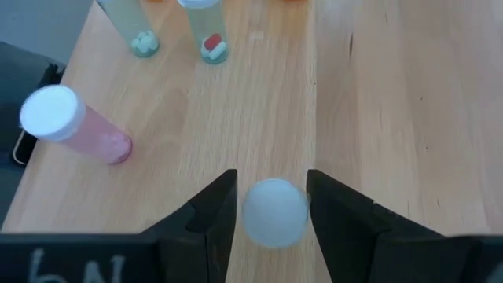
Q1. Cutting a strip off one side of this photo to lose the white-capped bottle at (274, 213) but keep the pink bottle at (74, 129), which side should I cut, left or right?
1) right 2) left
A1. 1)

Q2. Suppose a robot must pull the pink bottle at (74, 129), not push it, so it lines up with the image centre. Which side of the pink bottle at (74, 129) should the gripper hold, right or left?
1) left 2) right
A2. 2)

